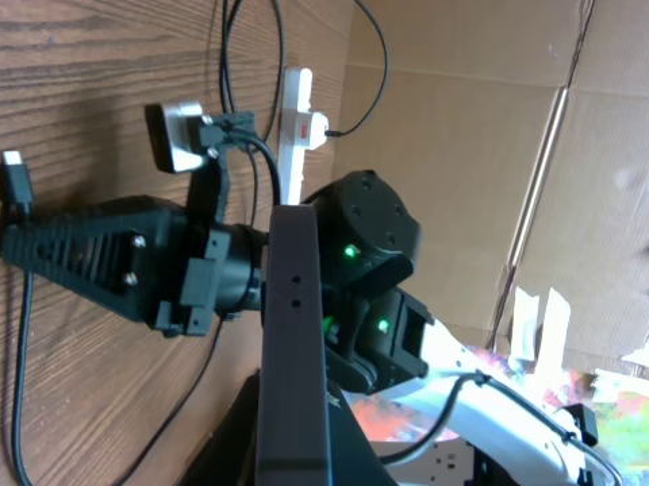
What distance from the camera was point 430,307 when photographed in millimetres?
1077

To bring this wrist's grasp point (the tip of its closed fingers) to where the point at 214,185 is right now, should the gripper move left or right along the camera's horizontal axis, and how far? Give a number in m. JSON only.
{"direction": "left", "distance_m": 0.059}

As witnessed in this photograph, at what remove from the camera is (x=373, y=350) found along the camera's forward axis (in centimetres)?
30.6

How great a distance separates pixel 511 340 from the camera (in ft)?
3.458

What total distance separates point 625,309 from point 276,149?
84.3 centimetres

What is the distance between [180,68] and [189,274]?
0.682 ft

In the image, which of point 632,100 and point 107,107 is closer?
point 107,107

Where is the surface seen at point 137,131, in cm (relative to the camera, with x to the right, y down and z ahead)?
(-13.9, -8.2, 31.7)

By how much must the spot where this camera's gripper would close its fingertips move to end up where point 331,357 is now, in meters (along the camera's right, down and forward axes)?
(0.011, 0.044, 0.205)

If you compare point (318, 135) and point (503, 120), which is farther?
point (503, 120)

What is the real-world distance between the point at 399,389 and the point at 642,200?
0.840m

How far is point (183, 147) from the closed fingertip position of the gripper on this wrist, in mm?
187

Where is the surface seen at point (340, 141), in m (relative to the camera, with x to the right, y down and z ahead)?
(0.034, -0.234, 1.013)

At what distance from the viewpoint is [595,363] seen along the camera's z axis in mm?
1024

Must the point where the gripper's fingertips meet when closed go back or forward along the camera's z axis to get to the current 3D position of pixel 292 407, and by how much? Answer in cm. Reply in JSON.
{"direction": "back", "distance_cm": 2.2}

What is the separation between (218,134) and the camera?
0.828ft

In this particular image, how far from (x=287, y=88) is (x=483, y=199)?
1.841 ft

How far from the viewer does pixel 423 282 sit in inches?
41.90

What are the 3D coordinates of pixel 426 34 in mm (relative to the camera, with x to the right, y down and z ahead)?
(209, -430, 915)

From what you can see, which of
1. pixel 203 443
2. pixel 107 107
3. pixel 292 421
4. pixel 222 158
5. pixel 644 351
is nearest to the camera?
pixel 292 421

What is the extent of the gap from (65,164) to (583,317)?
1.063 meters

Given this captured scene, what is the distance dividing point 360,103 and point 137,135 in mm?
737

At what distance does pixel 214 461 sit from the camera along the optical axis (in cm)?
6.0

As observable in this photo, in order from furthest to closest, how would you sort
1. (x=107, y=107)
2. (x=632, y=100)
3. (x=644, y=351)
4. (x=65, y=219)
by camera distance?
(x=644, y=351) → (x=632, y=100) → (x=107, y=107) → (x=65, y=219)

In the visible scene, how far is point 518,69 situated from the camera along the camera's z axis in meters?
0.893

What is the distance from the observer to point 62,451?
0.991 feet

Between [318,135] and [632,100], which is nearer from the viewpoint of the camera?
[318,135]
